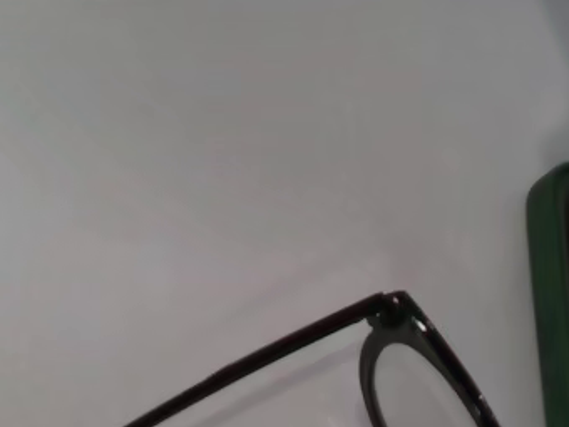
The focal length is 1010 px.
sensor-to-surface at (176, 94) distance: 265mm
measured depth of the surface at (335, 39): 281mm
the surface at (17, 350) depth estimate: 236mm
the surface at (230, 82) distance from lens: 269mm
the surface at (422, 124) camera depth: 280mm
